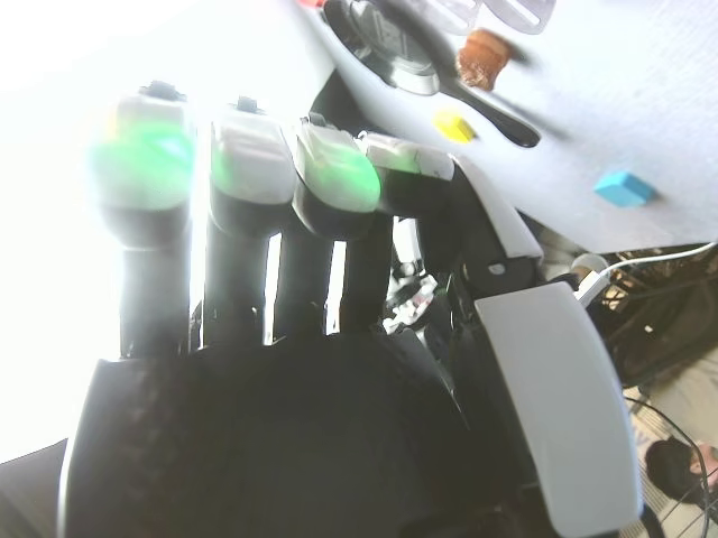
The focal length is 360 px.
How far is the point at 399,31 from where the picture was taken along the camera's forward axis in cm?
36.7

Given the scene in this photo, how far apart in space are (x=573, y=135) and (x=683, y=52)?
16.5cm

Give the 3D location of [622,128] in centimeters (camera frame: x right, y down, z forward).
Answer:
(23.6, -14.5, 31.0)

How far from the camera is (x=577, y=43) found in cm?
25.1

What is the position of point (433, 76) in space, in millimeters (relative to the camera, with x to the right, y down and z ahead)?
(83, -241, 400)

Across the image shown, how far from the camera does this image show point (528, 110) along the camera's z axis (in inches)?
14.68

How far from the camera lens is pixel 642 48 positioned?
0.22 metres

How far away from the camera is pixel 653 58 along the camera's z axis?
224 millimetres

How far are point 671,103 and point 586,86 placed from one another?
6.6cm

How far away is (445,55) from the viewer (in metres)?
0.37

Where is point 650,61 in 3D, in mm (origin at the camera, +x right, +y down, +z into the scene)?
(196, -155, 227)

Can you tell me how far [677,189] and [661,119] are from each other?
0.11 metres

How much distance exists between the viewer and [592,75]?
0.27 m

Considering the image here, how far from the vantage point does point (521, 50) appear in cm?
29.6

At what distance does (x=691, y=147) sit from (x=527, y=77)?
149 mm

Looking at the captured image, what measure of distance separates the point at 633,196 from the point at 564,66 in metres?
0.18

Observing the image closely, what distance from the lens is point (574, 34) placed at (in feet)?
0.80
